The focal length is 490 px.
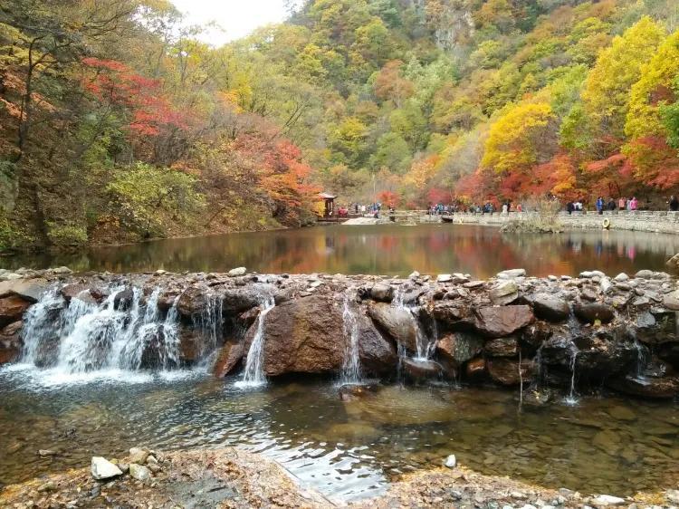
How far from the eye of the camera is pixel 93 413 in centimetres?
619

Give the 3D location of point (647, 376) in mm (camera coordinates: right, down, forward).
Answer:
(4195, 1657, 6684)

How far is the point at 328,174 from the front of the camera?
63.2 m

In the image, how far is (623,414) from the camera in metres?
6.00

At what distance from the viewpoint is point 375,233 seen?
30.8 metres

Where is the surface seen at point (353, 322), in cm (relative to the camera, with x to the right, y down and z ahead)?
(22, 108, 774)

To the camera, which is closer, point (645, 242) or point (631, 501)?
point (631, 501)

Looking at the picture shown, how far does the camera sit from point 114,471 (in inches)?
171

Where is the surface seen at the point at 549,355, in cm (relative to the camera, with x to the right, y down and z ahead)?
(301, 144, 701)

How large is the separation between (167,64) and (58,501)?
103 ft

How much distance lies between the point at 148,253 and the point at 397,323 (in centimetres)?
1334

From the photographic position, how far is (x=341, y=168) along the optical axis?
66.8m

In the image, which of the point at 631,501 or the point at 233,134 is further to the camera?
the point at 233,134

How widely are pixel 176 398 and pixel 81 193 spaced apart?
1537 cm

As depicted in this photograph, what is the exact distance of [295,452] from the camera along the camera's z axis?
5.07 m

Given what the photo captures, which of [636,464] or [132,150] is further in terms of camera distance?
[132,150]

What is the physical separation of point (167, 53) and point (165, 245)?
16.1 meters

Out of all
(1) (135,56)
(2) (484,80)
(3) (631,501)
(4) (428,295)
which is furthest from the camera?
(2) (484,80)

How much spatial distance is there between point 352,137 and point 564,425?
249 feet

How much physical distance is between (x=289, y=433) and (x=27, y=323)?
6156 millimetres

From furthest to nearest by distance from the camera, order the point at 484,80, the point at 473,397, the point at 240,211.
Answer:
the point at 484,80, the point at 240,211, the point at 473,397

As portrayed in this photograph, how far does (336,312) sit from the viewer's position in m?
7.77

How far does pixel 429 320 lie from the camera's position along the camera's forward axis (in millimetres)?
7617
